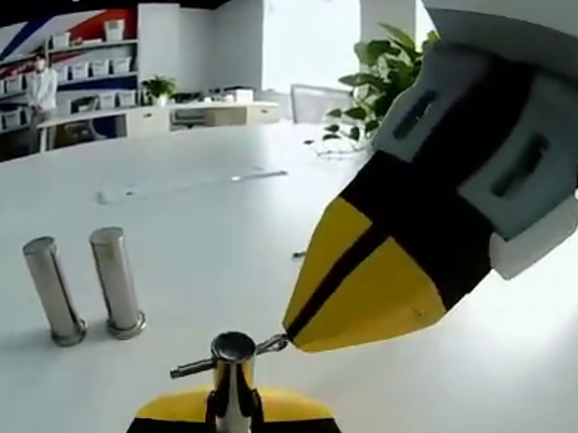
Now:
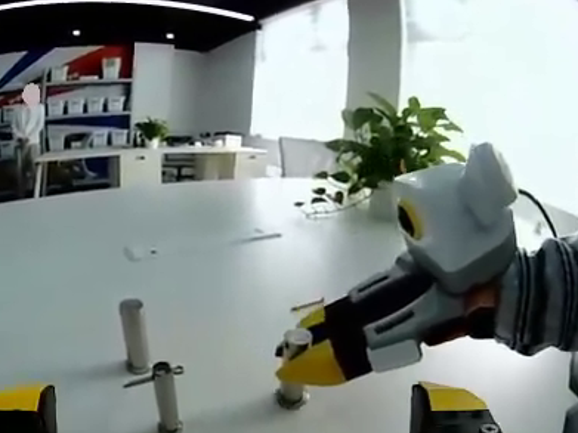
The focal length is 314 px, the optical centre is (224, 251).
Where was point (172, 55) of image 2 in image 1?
[177, 13]
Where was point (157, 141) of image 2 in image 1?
[165, 98]
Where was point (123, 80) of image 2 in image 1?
[128, 41]
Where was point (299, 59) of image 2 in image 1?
[309, 11]
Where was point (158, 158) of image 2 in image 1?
[167, 115]
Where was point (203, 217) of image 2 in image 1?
[199, 158]
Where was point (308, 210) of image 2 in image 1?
[319, 149]
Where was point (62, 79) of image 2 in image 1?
[65, 45]
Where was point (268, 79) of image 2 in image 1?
[278, 32]
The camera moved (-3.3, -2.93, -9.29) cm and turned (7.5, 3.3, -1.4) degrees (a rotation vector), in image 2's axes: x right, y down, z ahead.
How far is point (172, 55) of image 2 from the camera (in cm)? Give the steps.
Same point in image 1: (177, 13)
Lens distortion: too large to triangulate
Depth by eye ≈ 475.1 cm
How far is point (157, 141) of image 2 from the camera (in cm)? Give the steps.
Same point in image 1: (165, 98)
Lens distortion: too large to triangulate
Depth by eye ≈ 313.9 cm
